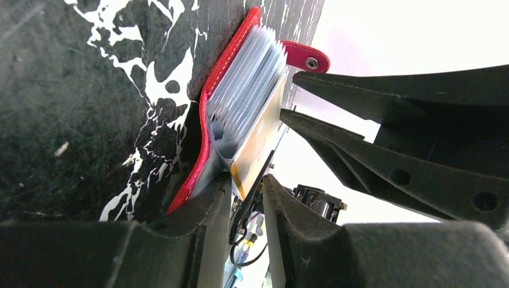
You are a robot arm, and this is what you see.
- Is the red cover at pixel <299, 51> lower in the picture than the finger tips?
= no
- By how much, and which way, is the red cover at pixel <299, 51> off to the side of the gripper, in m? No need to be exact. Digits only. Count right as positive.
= 0.03
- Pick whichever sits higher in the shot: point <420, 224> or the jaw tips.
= the jaw tips
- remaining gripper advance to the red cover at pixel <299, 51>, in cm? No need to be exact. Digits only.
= 7
